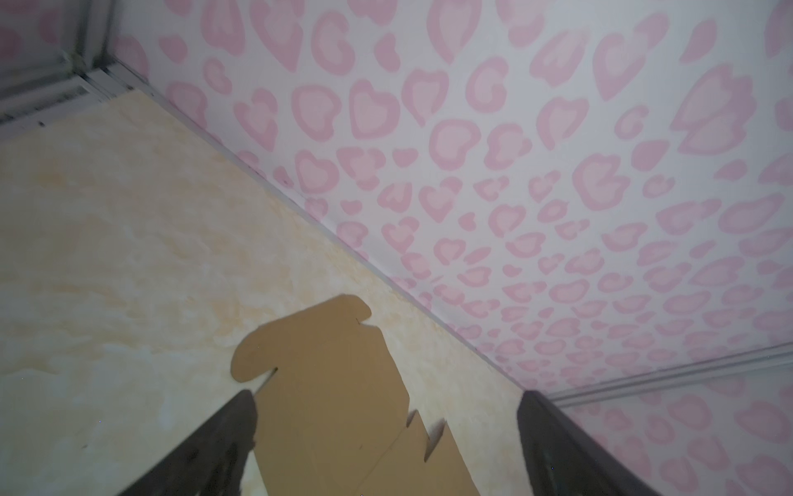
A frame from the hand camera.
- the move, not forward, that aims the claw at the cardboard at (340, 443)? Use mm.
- left 53 mm, down 259 mm
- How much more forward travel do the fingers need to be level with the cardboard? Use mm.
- about 140 mm
